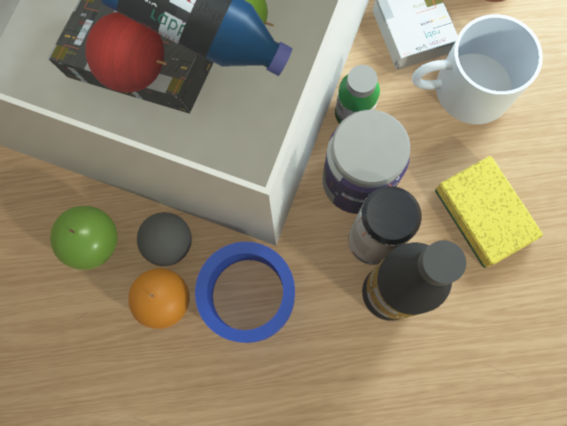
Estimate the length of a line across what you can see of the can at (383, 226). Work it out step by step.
True size ≈ 4.7 cm
Endpoints: (362, 205), (401, 244)
Size in pixels = √((401 - 362)² + (244 - 205)²) = 55 px
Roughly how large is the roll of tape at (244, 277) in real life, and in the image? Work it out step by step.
True size ≈ 9.9 cm
Endpoints: (244, 241), (244, 342)
Size in pixels = 342 - 241 = 101 px
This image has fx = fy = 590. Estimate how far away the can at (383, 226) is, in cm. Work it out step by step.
Depth = focal length × true size / size in pixels = 590 × 4.7 / 55 = 50.4 cm
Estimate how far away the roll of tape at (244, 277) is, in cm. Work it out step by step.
Depth = focal length × true size / size in pixels = 590 × 9.9 / 101 = 57.8 cm
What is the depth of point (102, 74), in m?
0.562
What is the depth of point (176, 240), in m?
0.598
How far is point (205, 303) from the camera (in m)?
0.586
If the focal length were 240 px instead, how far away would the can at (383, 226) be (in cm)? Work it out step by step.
Depth = focal length × true size / size in pixels = 240 × 4.7 / 55 = 20.5 cm
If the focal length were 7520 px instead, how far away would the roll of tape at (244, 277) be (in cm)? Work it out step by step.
Depth = focal length × true size / size in pixels = 7520 × 9.9 / 101 = 737.1 cm
